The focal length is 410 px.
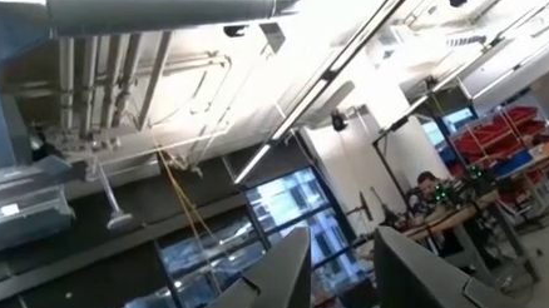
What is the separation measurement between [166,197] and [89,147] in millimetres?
1444

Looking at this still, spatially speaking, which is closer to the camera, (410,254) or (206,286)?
(410,254)

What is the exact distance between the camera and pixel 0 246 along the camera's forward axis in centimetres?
420.0

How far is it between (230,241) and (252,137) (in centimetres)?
132.9

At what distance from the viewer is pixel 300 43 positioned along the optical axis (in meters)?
3.754

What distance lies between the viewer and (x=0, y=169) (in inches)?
128.48

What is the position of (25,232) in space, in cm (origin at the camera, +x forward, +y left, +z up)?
(420.1, 243.4, -77.7)

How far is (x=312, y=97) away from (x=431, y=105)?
6.357 ft

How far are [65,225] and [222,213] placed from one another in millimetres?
1720

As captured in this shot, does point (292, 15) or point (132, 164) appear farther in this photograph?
point (132, 164)

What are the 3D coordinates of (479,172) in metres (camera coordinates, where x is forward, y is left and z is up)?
(3.624, -1.898, -0.164)

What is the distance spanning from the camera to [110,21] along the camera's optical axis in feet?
7.074

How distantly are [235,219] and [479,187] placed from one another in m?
2.960

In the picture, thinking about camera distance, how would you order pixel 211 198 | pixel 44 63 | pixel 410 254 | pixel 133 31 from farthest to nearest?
1. pixel 211 198
2. pixel 44 63
3. pixel 133 31
4. pixel 410 254

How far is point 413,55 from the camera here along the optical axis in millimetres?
5041

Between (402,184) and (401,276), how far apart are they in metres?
5.119

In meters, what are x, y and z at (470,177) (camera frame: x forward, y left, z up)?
(3.587, -1.795, -0.208)

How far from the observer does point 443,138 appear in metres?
5.212

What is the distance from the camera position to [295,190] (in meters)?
5.398

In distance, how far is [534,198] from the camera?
5.225 metres

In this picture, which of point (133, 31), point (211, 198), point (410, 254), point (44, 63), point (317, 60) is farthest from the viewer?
point (211, 198)

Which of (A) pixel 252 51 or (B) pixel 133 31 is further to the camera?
(A) pixel 252 51

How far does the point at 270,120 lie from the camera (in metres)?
5.106
